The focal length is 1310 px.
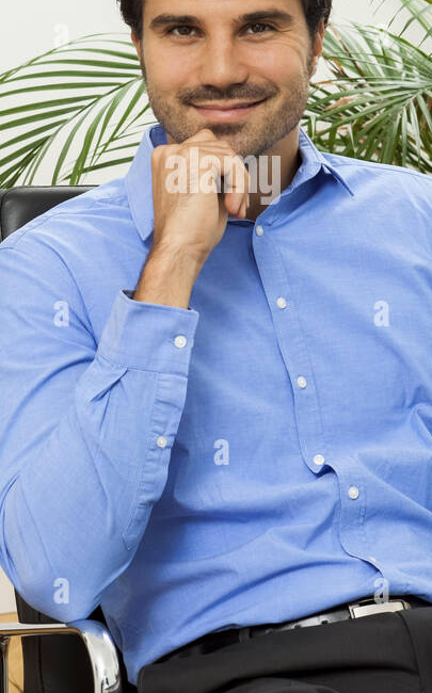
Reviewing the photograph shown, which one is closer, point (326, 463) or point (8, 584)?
point (326, 463)

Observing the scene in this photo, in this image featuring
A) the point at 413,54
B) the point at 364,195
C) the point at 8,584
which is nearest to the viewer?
the point at 364,195

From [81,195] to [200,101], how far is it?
8.0 inches

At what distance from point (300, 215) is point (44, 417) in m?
0.41

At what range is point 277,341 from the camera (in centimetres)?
145

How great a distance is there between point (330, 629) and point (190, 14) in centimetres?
68

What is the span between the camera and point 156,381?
126 centimetres

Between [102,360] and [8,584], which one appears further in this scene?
[8,584]

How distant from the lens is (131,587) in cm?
141

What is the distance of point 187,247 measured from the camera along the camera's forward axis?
52.6 inches

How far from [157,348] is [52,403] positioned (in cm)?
14

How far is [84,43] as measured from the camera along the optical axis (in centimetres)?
325

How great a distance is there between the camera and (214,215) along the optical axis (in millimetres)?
1360

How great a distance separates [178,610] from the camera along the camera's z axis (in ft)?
4.50

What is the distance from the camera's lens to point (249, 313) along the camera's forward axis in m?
1.46

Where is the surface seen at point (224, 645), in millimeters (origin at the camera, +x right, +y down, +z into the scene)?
(9, 300, 1358)

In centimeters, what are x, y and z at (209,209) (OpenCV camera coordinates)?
(-1, -14, 136)

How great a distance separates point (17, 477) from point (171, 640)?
0.76 feet

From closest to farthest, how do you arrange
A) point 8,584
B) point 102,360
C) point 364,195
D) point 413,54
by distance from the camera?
point 102,360 → point 364,195 → point 413,54 → point 8,584

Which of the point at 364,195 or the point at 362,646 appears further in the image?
the point at 364,195

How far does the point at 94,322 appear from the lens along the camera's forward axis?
4.64ft

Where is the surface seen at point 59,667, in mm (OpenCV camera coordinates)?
(-176, 359, 1514)

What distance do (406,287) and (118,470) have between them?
0.46 meters
